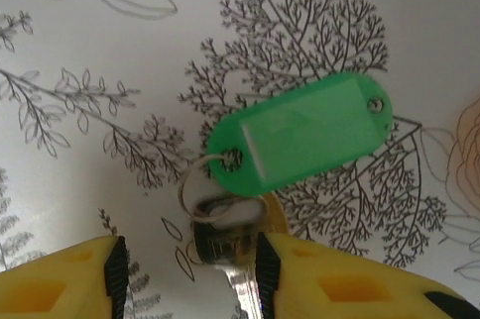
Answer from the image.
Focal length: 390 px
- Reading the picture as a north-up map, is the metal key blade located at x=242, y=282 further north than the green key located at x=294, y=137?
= no
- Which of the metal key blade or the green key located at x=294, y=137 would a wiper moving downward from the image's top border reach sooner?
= the green key
